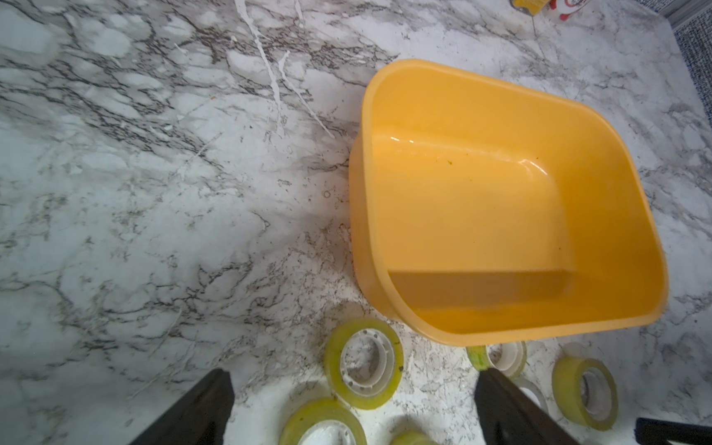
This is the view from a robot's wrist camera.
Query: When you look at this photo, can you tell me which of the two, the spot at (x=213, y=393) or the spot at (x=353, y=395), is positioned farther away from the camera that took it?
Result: the spot at (x=353, y=395)
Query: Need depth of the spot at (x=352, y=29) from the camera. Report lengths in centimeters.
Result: 24.7 centimeters
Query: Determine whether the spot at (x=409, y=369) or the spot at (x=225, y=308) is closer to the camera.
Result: the spot at (x=225, y=308)
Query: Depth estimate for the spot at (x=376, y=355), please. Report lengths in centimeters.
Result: 18.0 centimeters
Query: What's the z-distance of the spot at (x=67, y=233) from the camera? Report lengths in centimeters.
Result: 14.1 centimeters
